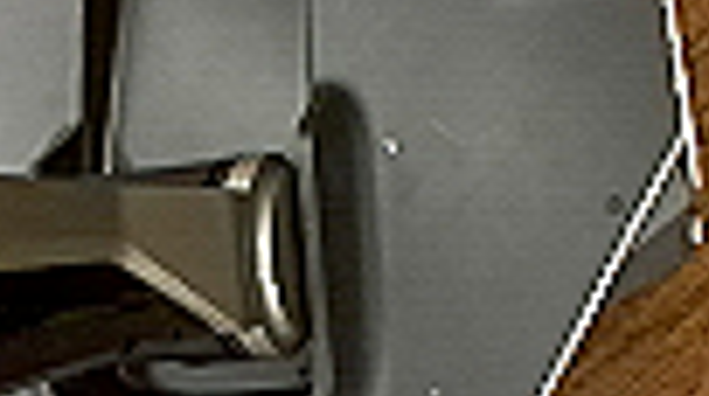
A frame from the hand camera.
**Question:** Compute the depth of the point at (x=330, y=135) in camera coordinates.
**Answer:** 42.6 centimetres

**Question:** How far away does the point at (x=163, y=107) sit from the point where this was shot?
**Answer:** 52.3 centimetres

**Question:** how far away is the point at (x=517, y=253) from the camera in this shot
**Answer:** 37.6 centimetres

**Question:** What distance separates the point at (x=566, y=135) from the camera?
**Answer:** 38.7 centimetres

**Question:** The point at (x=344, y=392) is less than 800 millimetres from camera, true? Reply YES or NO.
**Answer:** YES

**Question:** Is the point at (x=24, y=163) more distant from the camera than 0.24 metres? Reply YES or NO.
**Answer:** YES

